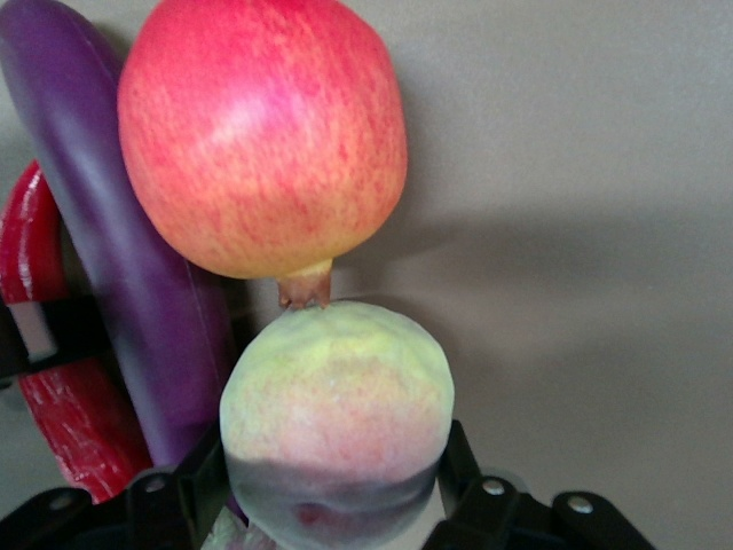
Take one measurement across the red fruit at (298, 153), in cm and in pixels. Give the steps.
Physical size ≈ 6.7 cm
Edge pixels: (123, 153), (407, 153)
Size in the image = 407 − 123 = 284 px
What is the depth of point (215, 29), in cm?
8.7
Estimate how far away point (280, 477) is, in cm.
11.0
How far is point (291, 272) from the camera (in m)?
0.12
